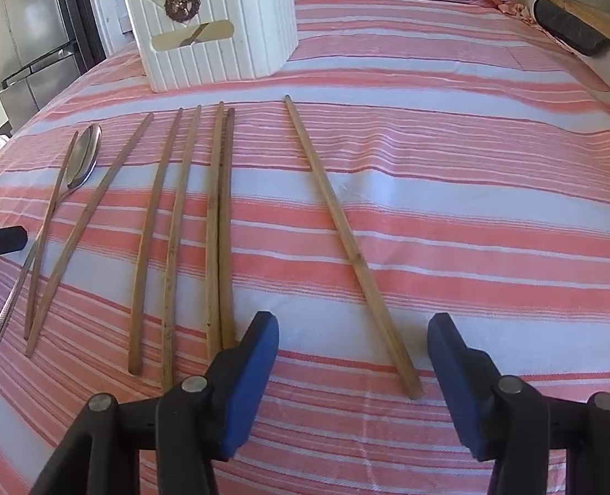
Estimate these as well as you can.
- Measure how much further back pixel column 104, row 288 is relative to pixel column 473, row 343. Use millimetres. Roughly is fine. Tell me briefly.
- Something like 43 millimeters.
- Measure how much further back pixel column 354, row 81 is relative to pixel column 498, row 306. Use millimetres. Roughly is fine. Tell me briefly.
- Something like 142 millimeters.
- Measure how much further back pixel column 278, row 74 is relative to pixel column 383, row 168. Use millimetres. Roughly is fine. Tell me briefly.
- Something like 114 millimeters.
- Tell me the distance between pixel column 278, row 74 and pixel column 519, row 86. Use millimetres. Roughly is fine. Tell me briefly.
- Around 231 millimeters, point to point.
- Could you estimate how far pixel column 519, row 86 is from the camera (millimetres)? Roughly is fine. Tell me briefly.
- I'd estimate 235 millimeters.
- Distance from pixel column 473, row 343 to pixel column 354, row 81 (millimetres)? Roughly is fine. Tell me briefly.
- approx 236 millimeters
